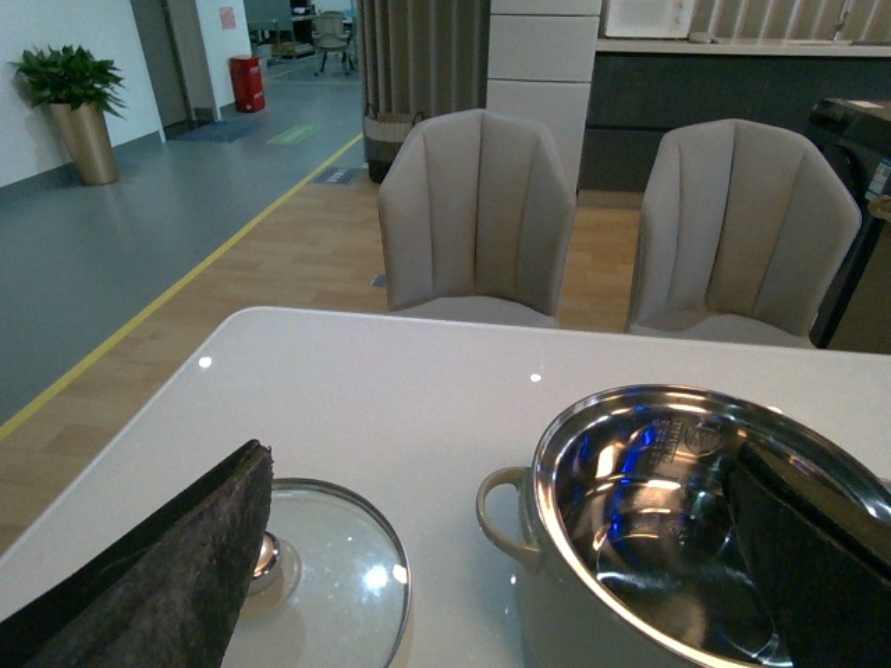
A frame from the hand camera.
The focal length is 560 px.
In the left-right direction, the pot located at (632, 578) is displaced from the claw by 13.8 centimeters to the right.
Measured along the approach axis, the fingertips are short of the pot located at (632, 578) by 20.2 centimeters.
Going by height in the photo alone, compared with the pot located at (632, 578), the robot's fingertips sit higher.
